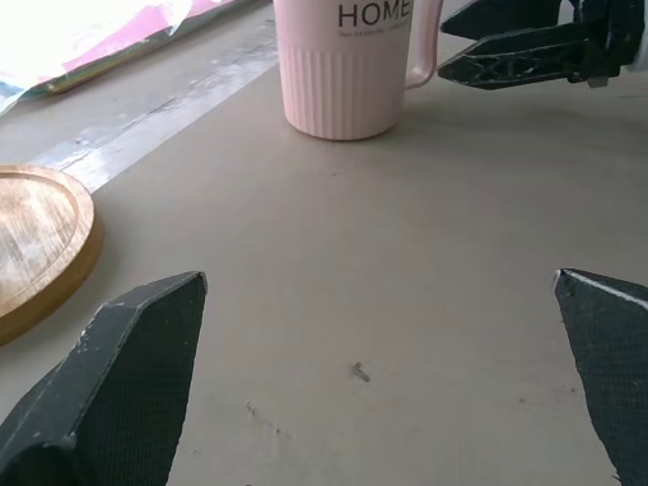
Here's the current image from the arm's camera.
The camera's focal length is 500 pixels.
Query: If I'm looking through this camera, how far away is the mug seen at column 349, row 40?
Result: 0.278 m.
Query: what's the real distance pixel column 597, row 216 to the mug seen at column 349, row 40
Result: About 0.161 m apart.
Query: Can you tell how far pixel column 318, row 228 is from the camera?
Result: Maybe 0.249 m.
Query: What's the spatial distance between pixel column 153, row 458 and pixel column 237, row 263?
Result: Somewhere around 0.158 m.
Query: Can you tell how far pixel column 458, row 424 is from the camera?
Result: Somewhere near 0.169 m.
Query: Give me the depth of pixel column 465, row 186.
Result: The camera is 0.270 m from pixel column 465, row 186.
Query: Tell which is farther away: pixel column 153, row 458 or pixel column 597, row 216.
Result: pixel column 597, row 216
